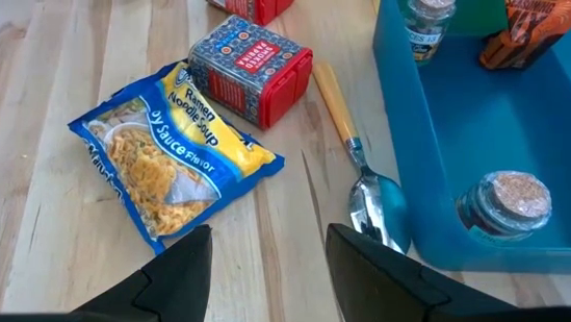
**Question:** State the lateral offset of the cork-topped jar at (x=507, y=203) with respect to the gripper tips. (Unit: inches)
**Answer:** Just about 5.2 inches right.

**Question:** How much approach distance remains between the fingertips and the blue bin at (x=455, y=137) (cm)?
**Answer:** Looks like 17.9 centimeters.

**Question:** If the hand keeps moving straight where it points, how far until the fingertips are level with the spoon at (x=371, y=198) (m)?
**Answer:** Still 0.132 meters.

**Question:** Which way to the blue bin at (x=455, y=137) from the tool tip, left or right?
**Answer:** Easy: right.

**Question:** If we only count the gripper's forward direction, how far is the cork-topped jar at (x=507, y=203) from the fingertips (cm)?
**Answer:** 7.3 centimeters more.

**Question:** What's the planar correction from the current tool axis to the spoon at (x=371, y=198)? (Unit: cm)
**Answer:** Go 8.1 centimeters right and 3.9 centimeters down.

